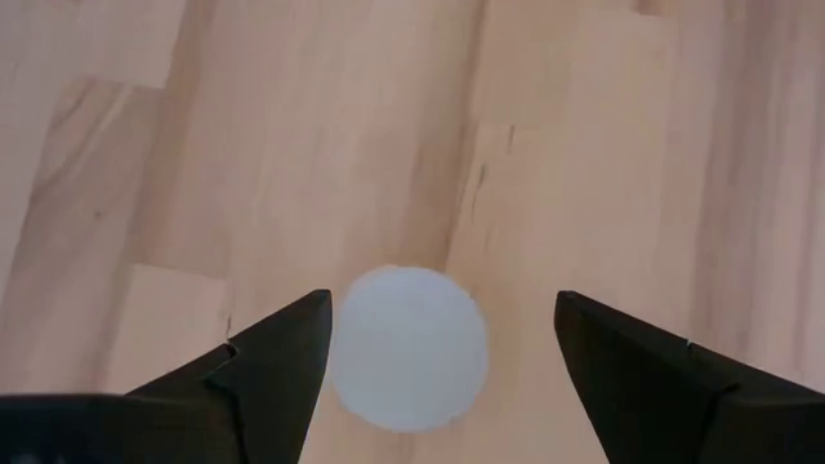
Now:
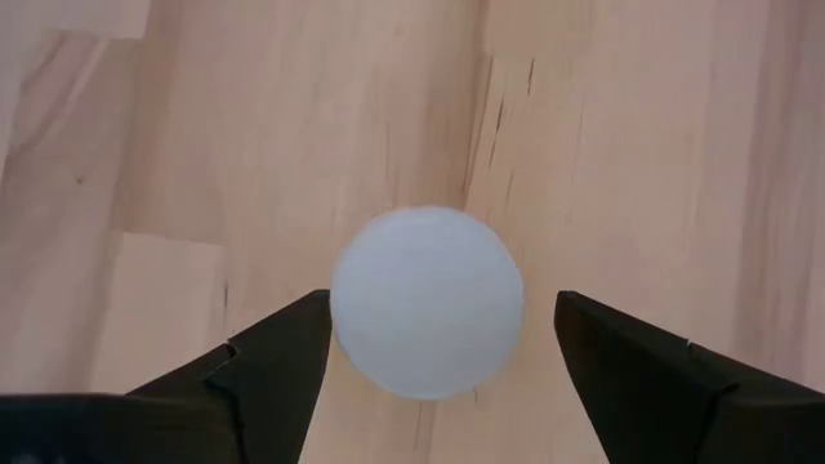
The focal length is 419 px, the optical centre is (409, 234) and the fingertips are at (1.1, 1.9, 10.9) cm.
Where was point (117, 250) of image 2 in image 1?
[130, 279]
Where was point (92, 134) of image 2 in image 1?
[112, 172]
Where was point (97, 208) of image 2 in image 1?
[113, 240]
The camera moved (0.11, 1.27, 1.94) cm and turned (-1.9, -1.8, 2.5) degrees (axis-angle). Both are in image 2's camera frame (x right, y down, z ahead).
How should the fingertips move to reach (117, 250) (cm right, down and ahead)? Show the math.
In image 1: (130, 279)
Lens distortion: small
Corrected for the turn = (130, 279) rotated by (1.9, 1.8, -2.5) degrees = (151, 276)
Parallax in x = 151 - 117 = 34 px
Pixels from centre = 151 - 409 = -258 px
Depth = (focal length * move right - pixels from centre * move ahead) / parallax = (419 * 0.11 - (-258) * 1.94) / 34 = (46.09 - (-500.52)) / 34 = 546.61 / 34 = 16.1 cm
Right of the camera ≈ -11.4 cm
Down from the camera ≈ 0.6 cm
From the fingertips = (right, down, depth) - fingertips = (-11.4, 0.6, 16.1) - (1.1, 1.9, 10.9) = (-12.5, -1.3, 5.2) cm
Would the fingertips close on that exact spot? no
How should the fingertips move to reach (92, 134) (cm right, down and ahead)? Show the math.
In image 1: (112, 172)
Lens distortion: small
Corrected for the turn = (112, 172) rotated by (1.9, 1.8, -2.5) degrees = (127, 172)
Parallax in y = 172 - 134 = 38 px
Pixels from centre = 172 - 234 = -62 px
Depth = (focal length * move down - pixels from centre * move ahead) / parallax = (419 * 1.27 - (-62) * 1.94) / 38 = (532.13 - (-120.28)) / 38 = 652.41 / 38 = 17.2 cm
Right of the camera ≈ -13.2 cm
Down from the camera ≈ -4.1 cm
From the fingertips = (right, down, depth) - fingertips = (-13.2, -4.1, 17.2) - (1.1, 1.9, 10.9) = (-14.3, -6.0, 6.3) cm
Would the fingertips close on that exact spot? no
